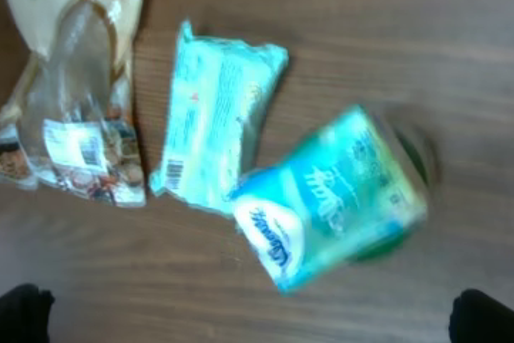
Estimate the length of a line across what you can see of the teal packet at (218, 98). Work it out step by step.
Real span ≈ 12.1 cm
Endpoints: (190, 204), (234, 41)
Span in the image = sqrt((234 - 190)^2 + (204 - 41)^2) = 169 px
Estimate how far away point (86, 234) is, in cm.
39.8
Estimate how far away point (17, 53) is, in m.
0.421
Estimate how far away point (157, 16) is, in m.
0.352
